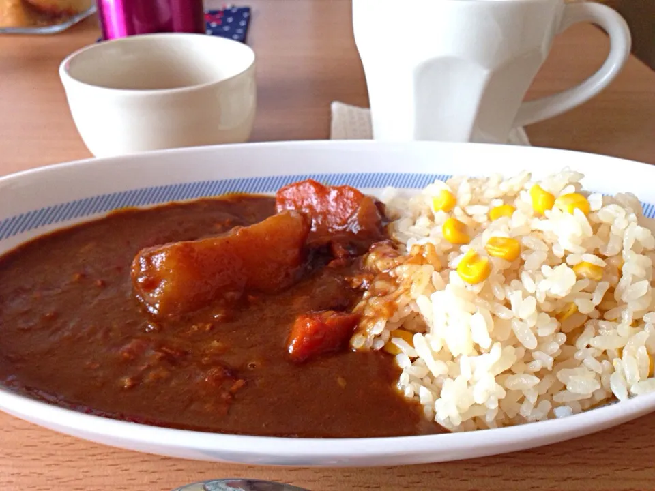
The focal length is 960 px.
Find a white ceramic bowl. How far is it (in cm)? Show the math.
Position in the image: (160, 92)
Edge pixels: (67, 96), (254, 88)
Span in the image = sqrt((254 - 67)^2 + (96 - 88)^2) = 187 px
Real span ≈ 9.2 cm
Depth = focal length * real span / span in the image = 960 * 9.2 / 187 = 47.2 cm
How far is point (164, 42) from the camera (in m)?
0.52
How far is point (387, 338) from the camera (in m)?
0.38
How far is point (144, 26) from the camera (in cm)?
56.3
